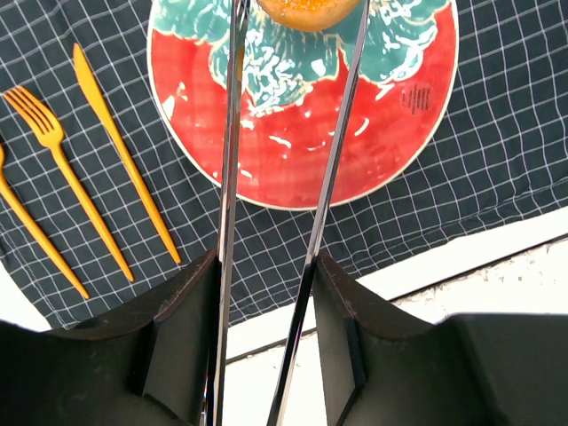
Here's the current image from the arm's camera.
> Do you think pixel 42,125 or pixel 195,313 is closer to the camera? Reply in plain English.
I'd say pixel 195,313.
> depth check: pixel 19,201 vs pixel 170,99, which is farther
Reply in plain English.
Pixel 19,201 is farther.
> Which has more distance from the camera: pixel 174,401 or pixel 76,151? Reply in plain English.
Farther: pixel 76,151
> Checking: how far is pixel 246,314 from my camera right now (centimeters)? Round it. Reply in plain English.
Depth: 32 cm.
